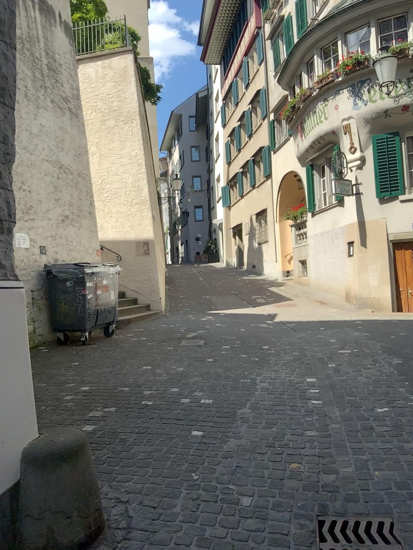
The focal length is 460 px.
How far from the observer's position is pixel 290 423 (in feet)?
11.7

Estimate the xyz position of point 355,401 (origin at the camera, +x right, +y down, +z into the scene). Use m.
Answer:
(1.29, 1.12, 4.00)

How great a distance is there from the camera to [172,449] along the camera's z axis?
3.13 metres

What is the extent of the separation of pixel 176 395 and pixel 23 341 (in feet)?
7.99

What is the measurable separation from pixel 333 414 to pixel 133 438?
1602 mm

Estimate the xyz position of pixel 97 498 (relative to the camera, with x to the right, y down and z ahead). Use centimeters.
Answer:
(-52, 107, 217)

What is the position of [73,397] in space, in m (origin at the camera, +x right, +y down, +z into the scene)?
(-1.27, 1.18, 4.34)

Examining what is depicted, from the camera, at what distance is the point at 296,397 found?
4.21 meters

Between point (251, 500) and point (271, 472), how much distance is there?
342 millimetres

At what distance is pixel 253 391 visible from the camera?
448 cm

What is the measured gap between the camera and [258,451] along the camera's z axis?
10.1ft

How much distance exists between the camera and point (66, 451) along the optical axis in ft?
6.93

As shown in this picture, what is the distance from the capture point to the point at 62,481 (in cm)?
207

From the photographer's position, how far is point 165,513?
7.68 ft

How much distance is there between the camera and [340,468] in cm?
279
